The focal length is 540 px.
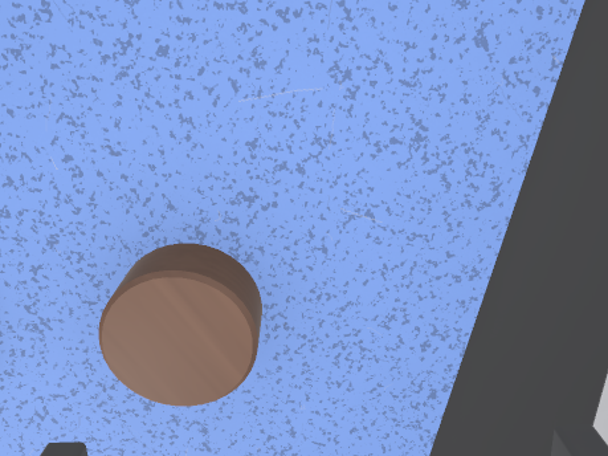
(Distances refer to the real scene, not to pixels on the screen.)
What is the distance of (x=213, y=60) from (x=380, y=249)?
0.078 meters

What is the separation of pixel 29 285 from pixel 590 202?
7.28 inches

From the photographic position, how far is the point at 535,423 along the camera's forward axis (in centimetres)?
20.3

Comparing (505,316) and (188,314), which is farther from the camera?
(505,316)

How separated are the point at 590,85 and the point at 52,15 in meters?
0.156

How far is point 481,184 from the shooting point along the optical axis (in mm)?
168

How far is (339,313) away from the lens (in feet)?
0.603

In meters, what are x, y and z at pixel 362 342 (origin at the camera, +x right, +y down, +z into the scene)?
(0.020, 0.040, 0.188)

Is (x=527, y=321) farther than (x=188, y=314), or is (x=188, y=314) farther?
(x=527, y=321)

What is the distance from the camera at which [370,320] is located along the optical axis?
0.185 m

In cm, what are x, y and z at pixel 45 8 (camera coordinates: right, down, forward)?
(-7.1, -6.0, 14.8)

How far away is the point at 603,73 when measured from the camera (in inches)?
6.19

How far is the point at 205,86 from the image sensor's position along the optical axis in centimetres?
15.6

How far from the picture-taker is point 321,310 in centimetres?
18.3

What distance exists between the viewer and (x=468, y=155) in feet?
0.539

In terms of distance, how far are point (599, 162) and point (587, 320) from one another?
0.057 metres
